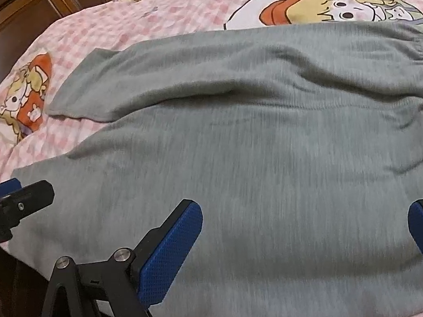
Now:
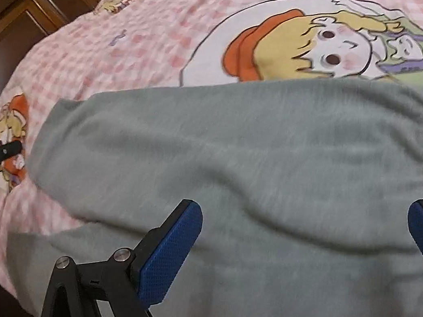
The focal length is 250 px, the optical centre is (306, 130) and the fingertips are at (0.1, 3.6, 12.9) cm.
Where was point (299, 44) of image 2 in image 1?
[320, 9]
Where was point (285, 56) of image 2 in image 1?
[311, 14]
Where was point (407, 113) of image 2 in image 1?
[405, 38]
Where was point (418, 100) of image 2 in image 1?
[412, 31]
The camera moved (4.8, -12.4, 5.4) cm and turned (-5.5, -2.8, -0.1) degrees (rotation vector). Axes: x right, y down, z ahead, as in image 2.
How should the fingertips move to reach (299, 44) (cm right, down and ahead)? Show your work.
Match in image 1: (320, 9)
Lens distortion: too large to triangulate
Estimated depth ≈ 28.7 cm
Right of the camera ≈ -0.8 cm
Down from the camera ≈ -10.3 cm
Offset = (right, down, depth) - fingertips = (-0.8, -10.3, 28.7) - (0.1, 3.6, 12.9) = (-0.9, -13.9, 15.8) cm
Between the fingers? no
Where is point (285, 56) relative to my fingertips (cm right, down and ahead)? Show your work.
Match in image 1: (311, 14)
Lens distortion: too large to triangulate
Estimated depth ≈ 27.6 cm
Right of the camera ≈ -2.4 cm
Down from the camera ≈ -8.4 cm
Offset = (right, down, depth) - fingertips = (-2.4, -8.4, 27.6) - (0.1, 3.6, 12.9) = (-2.5, -12.0, 14.7) cm
Between the fingers? no
